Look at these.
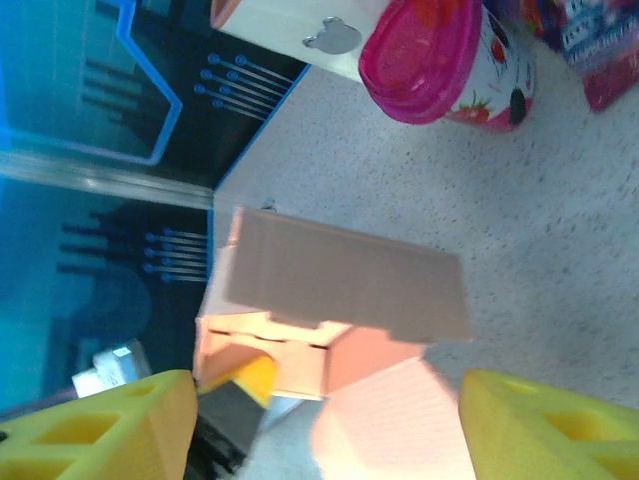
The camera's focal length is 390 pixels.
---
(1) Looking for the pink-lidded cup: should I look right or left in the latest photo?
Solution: Right.
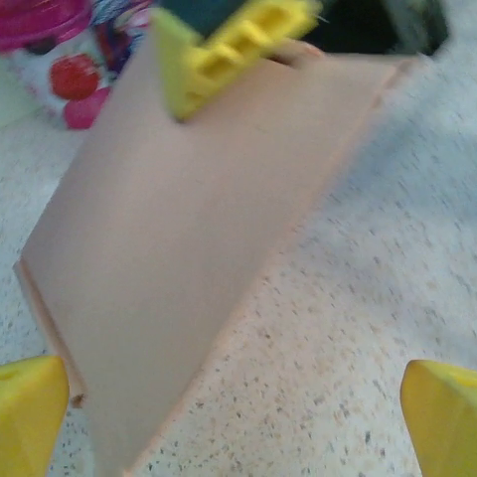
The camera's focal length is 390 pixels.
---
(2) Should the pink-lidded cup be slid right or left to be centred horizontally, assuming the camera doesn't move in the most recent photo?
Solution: Right.
